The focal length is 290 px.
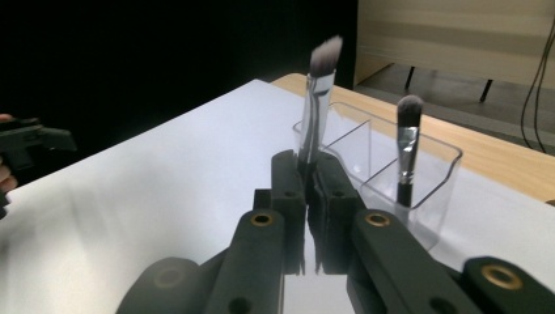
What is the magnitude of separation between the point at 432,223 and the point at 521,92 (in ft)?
5.788

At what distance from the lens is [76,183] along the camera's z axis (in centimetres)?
44.7

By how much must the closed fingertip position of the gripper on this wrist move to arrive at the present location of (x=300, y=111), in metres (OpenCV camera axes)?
(0.031, -0.082, 0.370)

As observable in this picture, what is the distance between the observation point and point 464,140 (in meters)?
0.382

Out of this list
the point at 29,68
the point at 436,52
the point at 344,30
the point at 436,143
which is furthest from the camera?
the point at 436,52

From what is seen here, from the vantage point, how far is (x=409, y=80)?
5.960ft

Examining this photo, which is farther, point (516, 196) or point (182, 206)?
point (182, 206)

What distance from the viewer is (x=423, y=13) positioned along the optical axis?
126.6cm

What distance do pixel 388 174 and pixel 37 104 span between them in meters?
0.809

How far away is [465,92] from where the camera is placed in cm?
160.1

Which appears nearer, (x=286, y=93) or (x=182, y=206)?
(x=182, y=206)

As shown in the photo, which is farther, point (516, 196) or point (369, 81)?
point (369, 81)

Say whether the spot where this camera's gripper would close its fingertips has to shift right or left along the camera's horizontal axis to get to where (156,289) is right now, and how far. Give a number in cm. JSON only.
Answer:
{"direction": "left", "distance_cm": 3.1}

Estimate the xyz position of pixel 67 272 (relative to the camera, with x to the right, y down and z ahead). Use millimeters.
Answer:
(-231, 129, 311)

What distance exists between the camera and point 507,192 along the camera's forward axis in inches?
10.99

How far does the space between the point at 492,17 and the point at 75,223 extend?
1.453m

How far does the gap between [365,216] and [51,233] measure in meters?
0.440

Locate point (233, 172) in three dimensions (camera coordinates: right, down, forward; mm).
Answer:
(-59, 22, 393)

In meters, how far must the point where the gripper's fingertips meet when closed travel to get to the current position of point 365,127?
0.167

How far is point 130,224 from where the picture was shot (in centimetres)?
35.2

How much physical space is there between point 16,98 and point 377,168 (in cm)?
79.9

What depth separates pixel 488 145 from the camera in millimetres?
366

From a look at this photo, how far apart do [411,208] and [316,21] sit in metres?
1.070

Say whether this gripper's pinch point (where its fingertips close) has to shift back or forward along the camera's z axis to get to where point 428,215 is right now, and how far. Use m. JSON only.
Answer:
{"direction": "forward", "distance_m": 0.095}

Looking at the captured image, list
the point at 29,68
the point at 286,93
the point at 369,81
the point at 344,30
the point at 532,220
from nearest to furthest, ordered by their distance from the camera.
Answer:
the point at 532,220 < the point at 286,93 < the point at 29,68 < the point at 344,30 < the point at 369,81

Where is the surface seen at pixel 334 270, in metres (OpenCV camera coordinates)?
(0.017, 0.033, 0.083)

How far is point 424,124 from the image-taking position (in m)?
0.427
